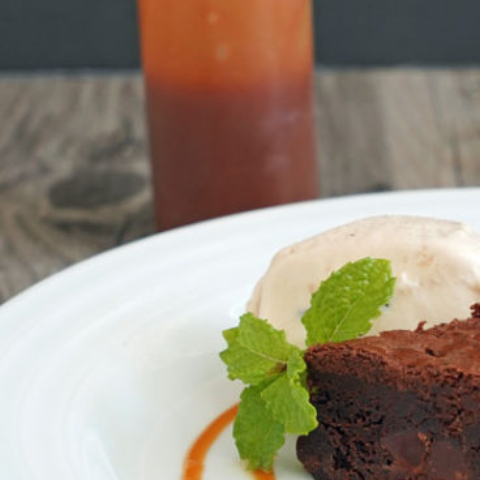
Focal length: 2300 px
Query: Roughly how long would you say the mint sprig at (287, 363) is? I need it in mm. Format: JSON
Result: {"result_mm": 60}
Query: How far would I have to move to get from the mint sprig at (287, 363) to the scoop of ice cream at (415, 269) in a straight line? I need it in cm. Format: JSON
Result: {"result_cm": 5.0}
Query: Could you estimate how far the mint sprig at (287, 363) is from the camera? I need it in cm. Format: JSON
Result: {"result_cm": 59.5}
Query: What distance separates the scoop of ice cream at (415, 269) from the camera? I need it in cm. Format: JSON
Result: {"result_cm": 62.5}
